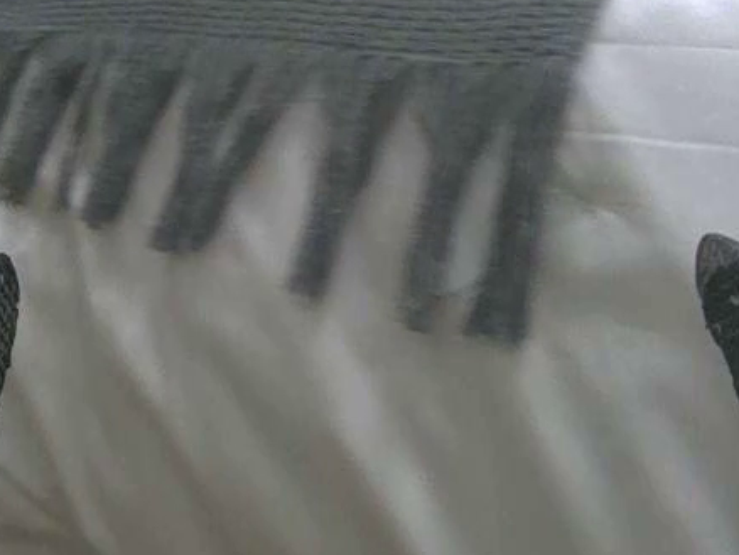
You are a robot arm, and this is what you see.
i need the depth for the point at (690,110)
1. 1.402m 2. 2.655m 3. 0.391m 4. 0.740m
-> 3
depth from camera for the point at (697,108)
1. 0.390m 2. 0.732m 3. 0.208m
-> 1
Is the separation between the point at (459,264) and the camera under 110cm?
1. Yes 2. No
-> 1
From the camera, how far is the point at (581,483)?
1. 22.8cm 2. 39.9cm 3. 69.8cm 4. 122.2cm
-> 2
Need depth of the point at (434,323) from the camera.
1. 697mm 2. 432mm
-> 2
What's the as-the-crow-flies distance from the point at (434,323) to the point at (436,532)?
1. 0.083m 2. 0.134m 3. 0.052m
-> 1
